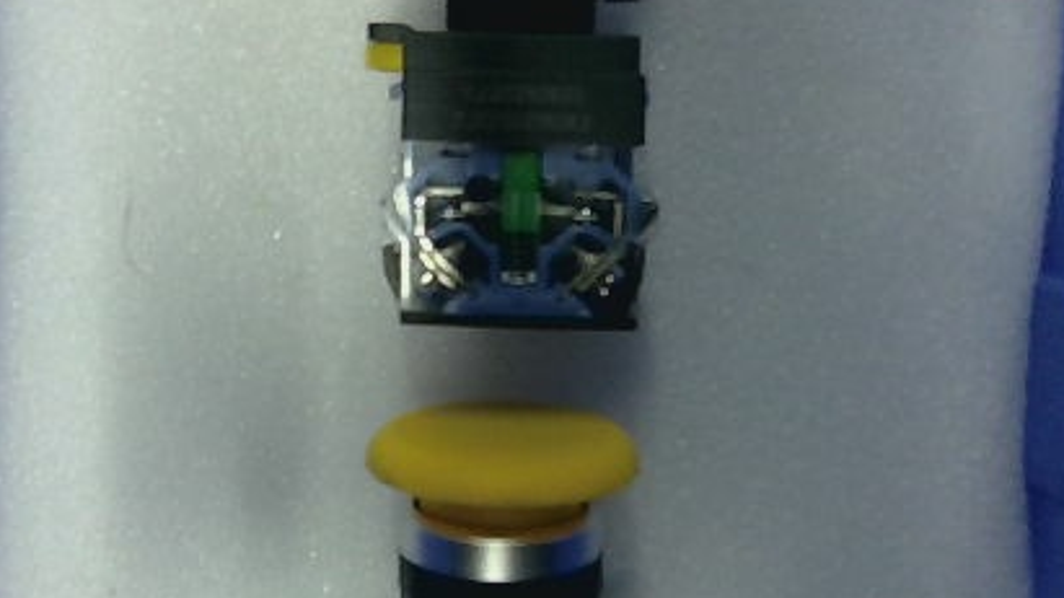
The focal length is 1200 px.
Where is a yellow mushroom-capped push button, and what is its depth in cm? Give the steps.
Location: (503, 456)
Edges: (368, 456), (635, 456)
Size in the image = 635 - 368 = 267 px
Physical size ≈ 3.7 cm
Distance from the camera = focal length × physical size / size in the image = 1200 × 3.7 / 267 = 16.6 cm
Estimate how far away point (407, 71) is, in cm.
15.8
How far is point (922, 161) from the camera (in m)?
0.187
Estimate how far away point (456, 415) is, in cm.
17.9
